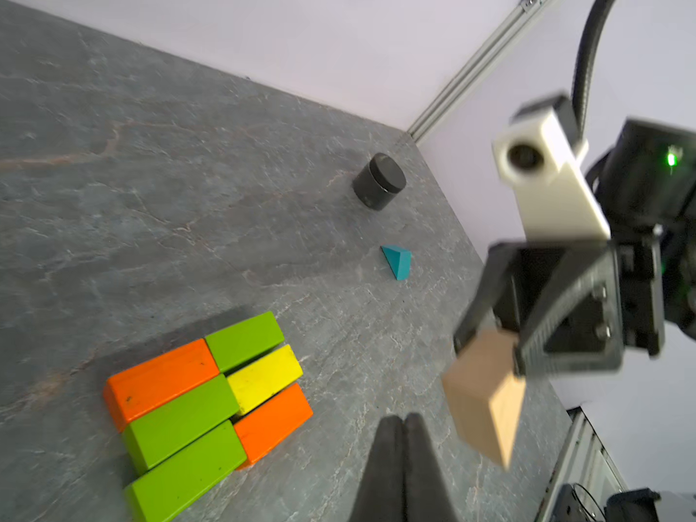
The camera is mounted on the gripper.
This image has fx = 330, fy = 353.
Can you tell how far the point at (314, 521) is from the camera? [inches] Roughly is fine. About 11 inches.
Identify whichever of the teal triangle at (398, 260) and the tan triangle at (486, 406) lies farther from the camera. It's the teal triangle.
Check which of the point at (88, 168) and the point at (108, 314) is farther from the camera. That would be the point at (88, 168).
